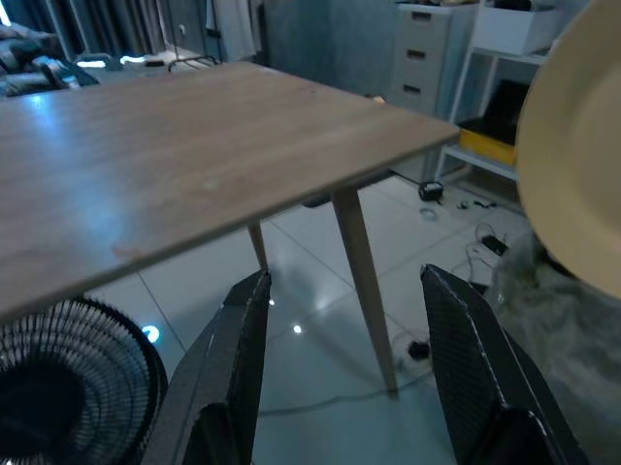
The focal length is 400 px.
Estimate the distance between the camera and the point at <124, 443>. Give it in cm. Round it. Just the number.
57

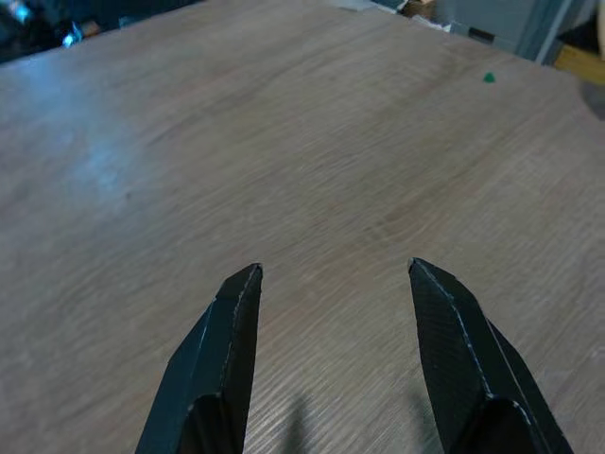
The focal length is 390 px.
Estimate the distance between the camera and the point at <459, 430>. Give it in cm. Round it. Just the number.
7

